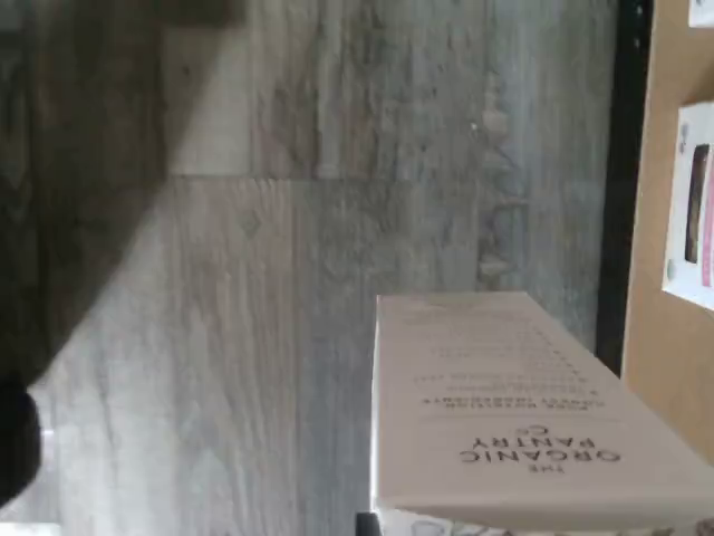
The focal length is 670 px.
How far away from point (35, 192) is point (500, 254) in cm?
35.9

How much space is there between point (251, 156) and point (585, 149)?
253 mm

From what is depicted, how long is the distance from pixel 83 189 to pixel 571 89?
1.230 feet

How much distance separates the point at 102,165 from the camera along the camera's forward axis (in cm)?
51.0

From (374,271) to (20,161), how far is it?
0.916 ft

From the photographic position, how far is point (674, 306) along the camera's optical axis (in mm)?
458

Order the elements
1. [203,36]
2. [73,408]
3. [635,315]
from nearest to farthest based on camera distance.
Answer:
[635,315] → [203,36] → [73,408]

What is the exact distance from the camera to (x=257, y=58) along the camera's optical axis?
0.498 m

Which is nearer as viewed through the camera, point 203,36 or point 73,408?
point 203,36

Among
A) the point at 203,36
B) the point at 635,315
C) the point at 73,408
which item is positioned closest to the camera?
the point at 635,315

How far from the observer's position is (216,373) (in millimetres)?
536

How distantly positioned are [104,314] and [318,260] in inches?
6.79

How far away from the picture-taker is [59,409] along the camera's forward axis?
1.772 ft

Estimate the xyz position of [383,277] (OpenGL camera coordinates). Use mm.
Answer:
(13, 2, -525)

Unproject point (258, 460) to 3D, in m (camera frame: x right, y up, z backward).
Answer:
(-0.088, -0.146, -0.548)

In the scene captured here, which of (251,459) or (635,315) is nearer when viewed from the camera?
(635,315)

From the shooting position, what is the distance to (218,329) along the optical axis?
20.88 inches

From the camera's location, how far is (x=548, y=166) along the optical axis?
1.684ft

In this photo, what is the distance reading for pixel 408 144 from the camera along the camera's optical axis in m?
0.509

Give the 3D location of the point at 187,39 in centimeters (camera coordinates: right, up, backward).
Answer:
(-13.1, 17.6, -49.6)

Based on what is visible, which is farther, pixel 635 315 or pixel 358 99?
pixel 358 99

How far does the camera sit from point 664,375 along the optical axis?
46.5 cm

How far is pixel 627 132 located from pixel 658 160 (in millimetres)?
69
